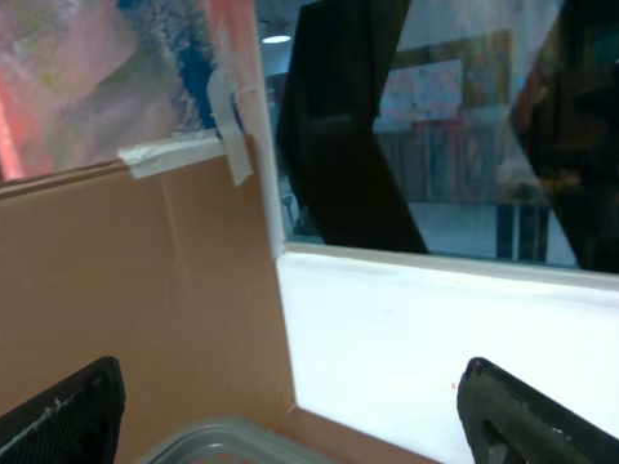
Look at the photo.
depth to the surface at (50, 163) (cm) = 48.7
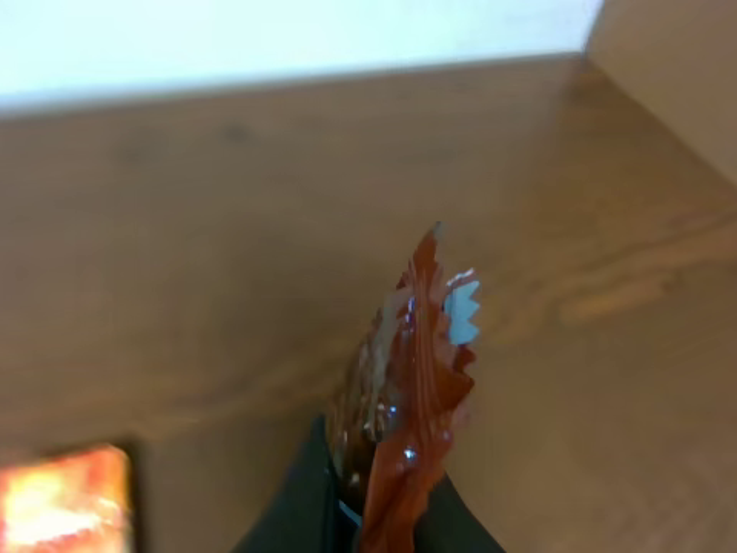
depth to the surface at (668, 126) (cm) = 54.4
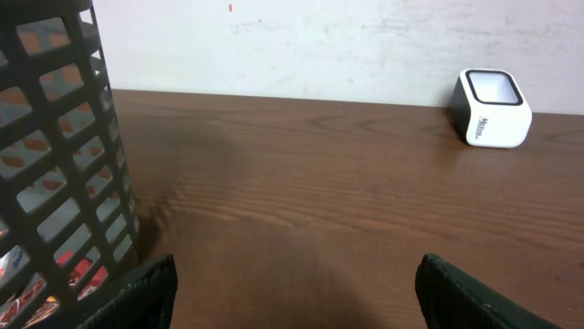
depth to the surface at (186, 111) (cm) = 55.8
